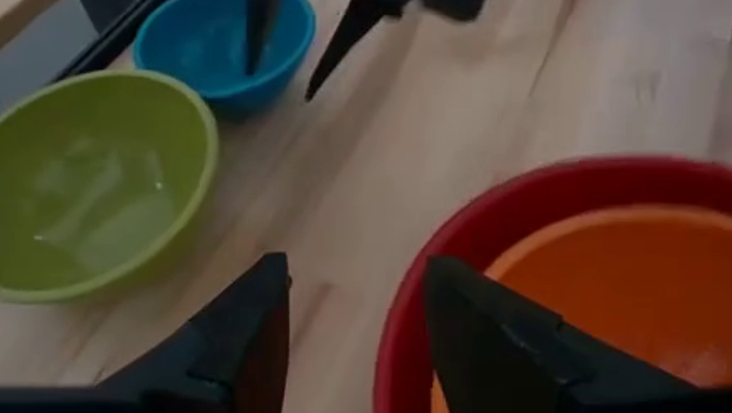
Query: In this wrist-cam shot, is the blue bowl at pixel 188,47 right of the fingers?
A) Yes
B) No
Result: B)
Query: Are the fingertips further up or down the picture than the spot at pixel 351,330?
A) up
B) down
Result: A)
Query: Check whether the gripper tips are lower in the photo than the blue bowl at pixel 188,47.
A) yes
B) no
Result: A)
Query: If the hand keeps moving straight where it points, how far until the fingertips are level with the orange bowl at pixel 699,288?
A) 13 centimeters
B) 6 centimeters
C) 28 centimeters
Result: A)
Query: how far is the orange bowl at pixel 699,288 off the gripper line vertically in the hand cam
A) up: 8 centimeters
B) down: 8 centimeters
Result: B)
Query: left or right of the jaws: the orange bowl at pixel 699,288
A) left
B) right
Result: B)
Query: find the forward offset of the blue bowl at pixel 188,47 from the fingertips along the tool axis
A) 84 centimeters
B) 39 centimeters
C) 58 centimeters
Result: B)
